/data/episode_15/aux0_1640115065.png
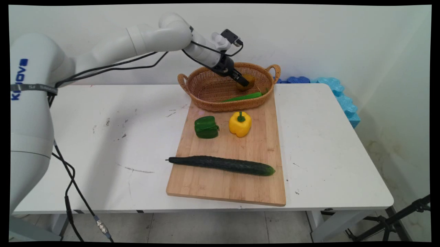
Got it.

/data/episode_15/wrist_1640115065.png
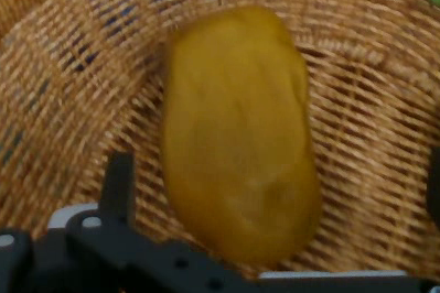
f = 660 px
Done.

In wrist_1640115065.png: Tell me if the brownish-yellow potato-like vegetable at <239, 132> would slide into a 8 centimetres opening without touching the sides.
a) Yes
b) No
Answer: a) Yes
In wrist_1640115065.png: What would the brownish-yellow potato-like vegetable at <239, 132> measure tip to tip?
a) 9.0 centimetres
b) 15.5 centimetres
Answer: a) 9.0 centimetres
